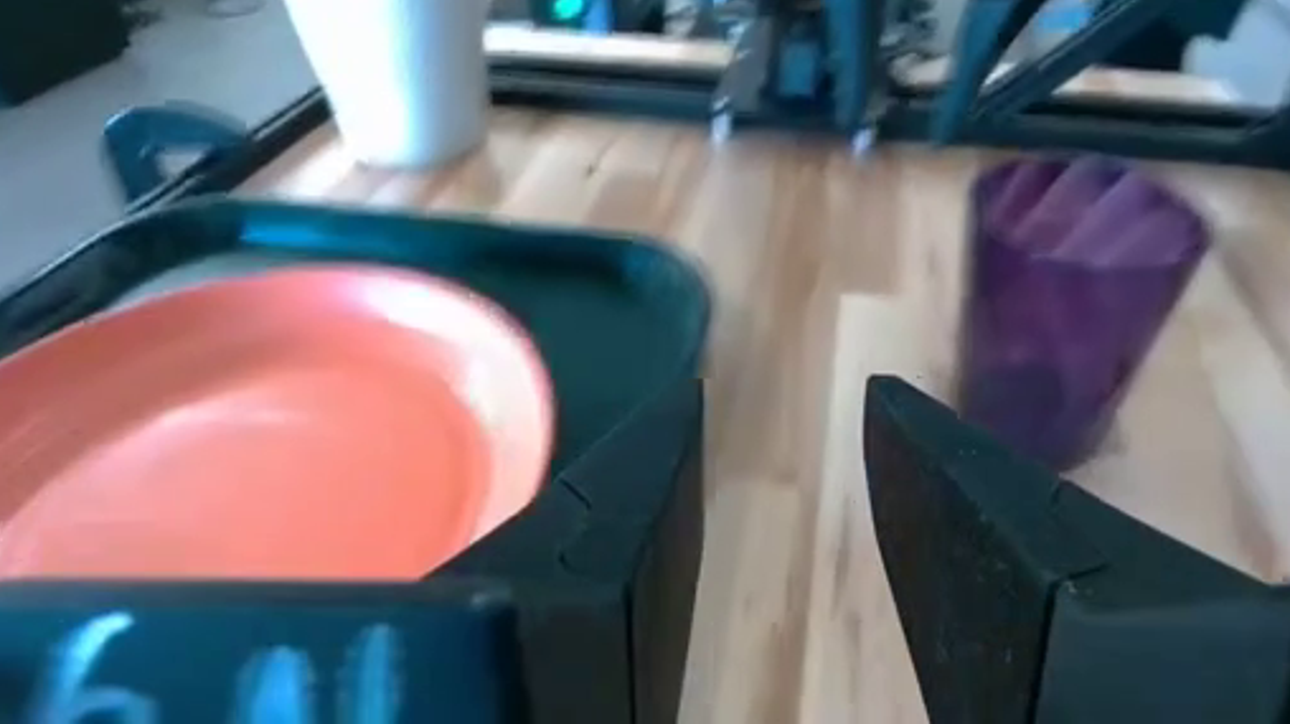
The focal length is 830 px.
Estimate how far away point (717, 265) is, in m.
0.484
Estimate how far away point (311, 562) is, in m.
0.305
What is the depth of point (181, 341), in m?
0.379
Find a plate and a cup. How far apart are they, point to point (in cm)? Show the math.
Plate: pixel (234, 433), depth ≈ 35.8 cm
Cup: pixel (1075, 306), depth ≈ 29.5 cm
Offset in the image plane ≈ 34.5 cm
Depth offset = 35.8 - 29.5 = 6.3 cm
Distance = √(offset in the image plane² + depth offset²) = √(34.5² + 6.3²) = 35.1 cm
